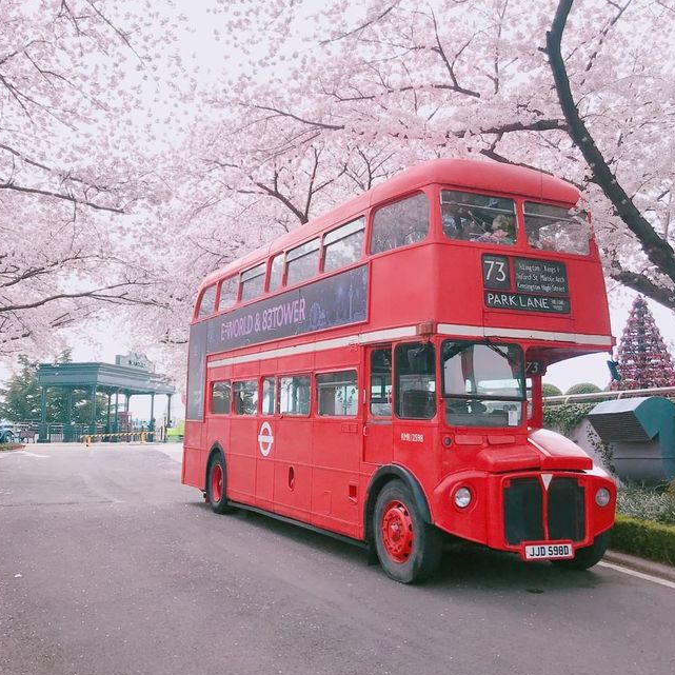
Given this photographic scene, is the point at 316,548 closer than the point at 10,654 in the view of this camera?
No

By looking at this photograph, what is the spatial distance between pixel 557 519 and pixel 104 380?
123ft

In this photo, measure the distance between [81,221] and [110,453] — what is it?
43.4ft

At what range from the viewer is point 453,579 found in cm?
689

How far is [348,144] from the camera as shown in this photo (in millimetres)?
16687

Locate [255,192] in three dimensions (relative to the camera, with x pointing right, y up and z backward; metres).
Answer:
(-2.21, 3.91, -18.88)

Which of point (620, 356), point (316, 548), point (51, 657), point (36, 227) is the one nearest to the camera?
point (51, 657)

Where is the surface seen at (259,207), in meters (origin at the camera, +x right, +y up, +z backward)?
(-2.34, 3.90, -21.10)

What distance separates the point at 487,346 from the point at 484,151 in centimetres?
751

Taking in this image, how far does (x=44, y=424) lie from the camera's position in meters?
41.6

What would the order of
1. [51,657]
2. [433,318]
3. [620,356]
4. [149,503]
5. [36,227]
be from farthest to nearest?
[36,227] > [620,356] > [149,503] > [433,318] > [51,657]

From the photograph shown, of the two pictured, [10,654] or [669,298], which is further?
[669,298]

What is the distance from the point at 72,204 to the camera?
17898 millimetres

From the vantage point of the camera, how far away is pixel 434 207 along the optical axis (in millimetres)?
6888

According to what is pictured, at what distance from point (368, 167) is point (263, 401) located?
10.2m

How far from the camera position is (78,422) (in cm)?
4733

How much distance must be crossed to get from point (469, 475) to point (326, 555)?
104 inches

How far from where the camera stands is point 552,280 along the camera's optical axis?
7.16m

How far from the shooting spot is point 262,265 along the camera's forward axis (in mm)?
10714

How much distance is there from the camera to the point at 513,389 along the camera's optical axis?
6.82 meters

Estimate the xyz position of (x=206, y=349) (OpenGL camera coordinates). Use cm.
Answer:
(-237, -21, -1273)

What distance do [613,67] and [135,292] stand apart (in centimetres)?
1562

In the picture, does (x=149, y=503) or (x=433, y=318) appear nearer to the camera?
(x=433, y=318)
